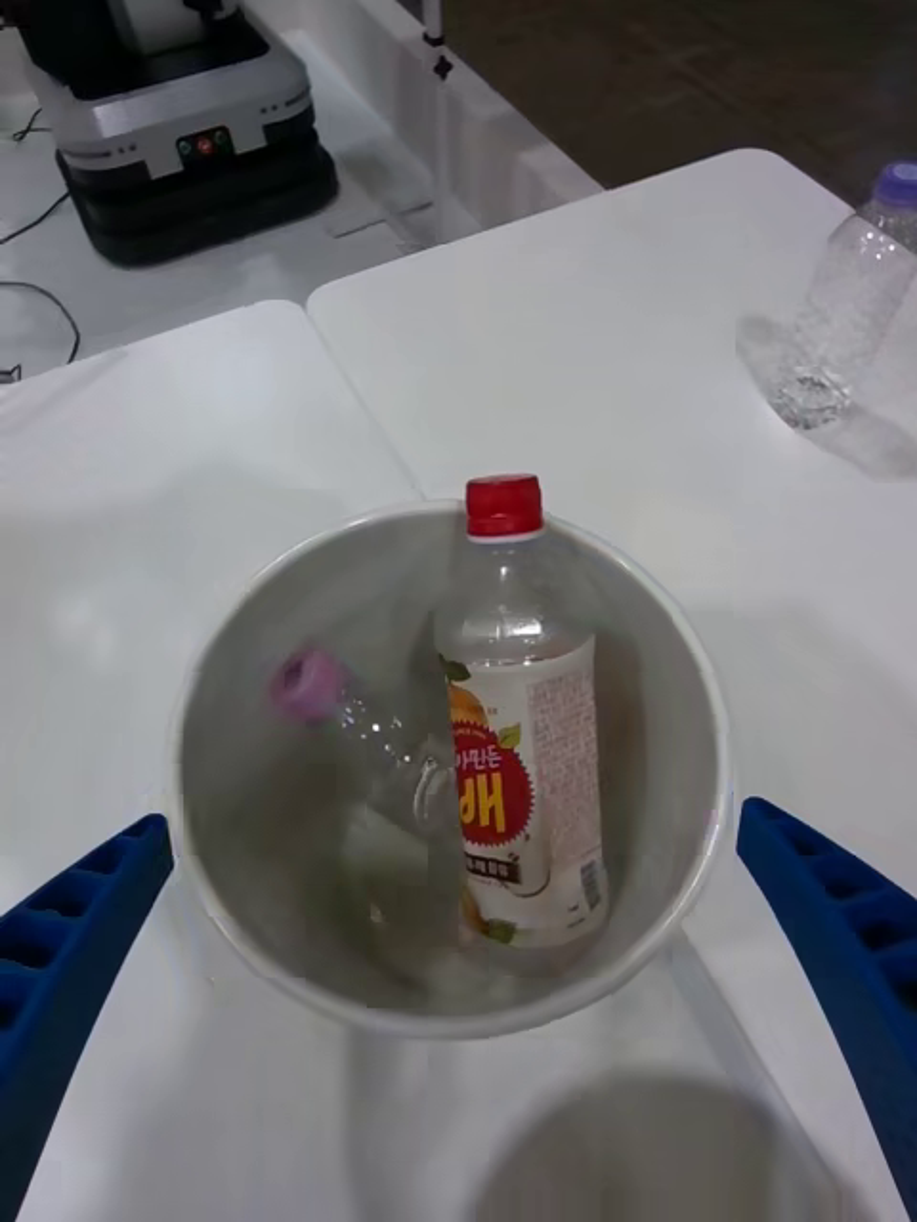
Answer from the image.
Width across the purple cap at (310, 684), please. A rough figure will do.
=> 3 cm
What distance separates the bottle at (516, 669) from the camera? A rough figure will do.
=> 29 cm
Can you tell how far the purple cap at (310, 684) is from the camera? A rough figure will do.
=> 33 cm
